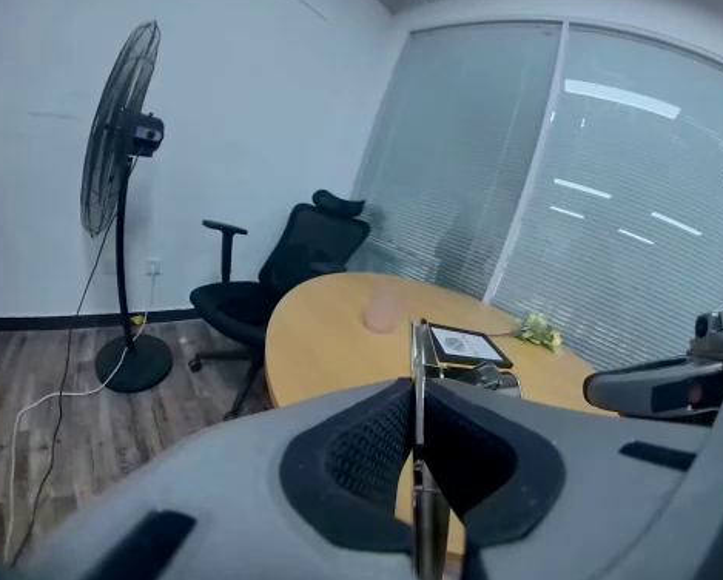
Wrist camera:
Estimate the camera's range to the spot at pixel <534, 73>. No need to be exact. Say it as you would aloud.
Sixty-five centimetres.

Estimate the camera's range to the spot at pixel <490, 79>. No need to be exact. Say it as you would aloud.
Eighty centimetres.

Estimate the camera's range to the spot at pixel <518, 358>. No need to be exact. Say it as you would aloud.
Fifty-three centimetres.

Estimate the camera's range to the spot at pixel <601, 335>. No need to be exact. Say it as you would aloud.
Sixty-three centimetres.

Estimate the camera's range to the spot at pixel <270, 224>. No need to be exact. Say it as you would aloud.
One hundred forty-three centimetres.

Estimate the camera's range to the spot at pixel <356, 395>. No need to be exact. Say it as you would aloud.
Ten centimetres.

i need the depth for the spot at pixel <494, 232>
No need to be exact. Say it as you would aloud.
Ninety-three centimetres.

